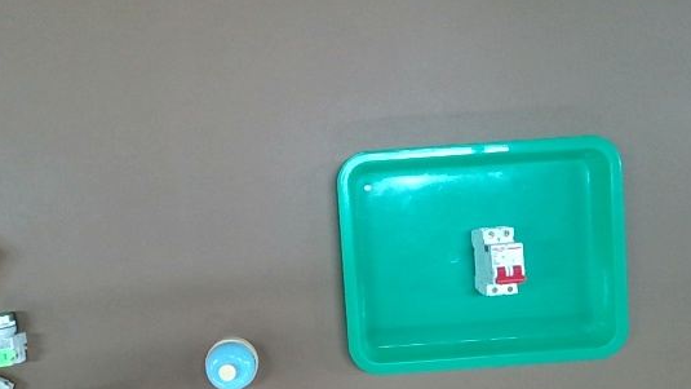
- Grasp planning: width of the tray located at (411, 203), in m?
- Around 0.330 m, I'd say.
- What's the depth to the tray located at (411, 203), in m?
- Its depth is about 0.611 m.
